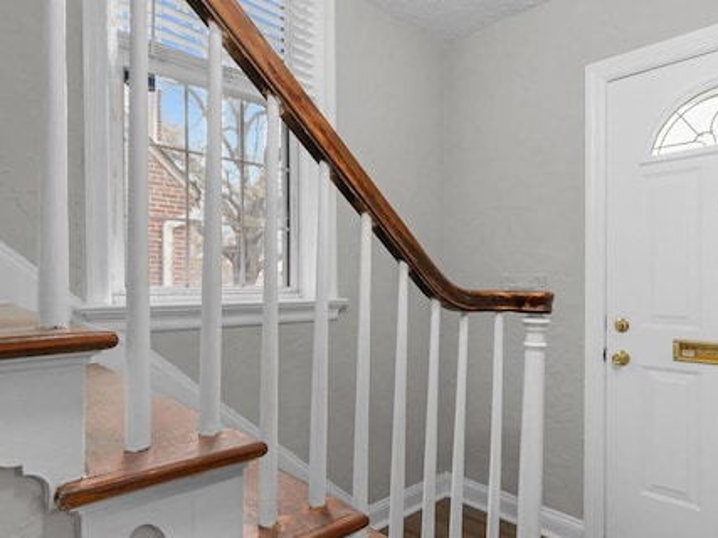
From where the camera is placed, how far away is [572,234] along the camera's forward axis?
228cm

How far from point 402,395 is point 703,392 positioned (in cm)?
148

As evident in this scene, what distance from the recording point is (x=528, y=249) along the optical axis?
247 cm

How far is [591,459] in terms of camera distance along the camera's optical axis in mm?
2145

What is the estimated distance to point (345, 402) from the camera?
7.79ft

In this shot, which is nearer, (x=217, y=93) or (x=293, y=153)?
(x=217, y=93)

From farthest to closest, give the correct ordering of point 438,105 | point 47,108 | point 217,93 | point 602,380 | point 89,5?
point 438,105
point 602,380
point 89,5
point 217,93
point 47,108

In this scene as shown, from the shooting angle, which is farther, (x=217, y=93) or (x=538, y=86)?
(x=538, y=86)

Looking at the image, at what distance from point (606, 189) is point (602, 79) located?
50 cm

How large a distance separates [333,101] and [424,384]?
60.6 inches

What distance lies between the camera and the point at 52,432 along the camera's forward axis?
664 millimetres

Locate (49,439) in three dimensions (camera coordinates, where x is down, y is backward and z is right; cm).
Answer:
(21, -66, -37)

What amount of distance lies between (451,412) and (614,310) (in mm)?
1094

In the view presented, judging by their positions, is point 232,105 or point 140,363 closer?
point 140,363

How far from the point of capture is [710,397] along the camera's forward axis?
1.80 meters

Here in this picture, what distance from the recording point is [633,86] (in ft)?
6.84

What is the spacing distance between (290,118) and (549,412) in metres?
1.98

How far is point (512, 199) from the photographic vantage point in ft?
8.37

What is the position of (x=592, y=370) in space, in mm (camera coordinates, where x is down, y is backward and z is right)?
(473, -2158, 1088)

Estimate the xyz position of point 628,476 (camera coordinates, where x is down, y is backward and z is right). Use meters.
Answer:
(0.93, -2.03, 1.20)

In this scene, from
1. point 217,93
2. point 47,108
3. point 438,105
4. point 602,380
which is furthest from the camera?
point 438,105

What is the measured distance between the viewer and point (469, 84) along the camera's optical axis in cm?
278

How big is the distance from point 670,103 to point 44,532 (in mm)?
2371
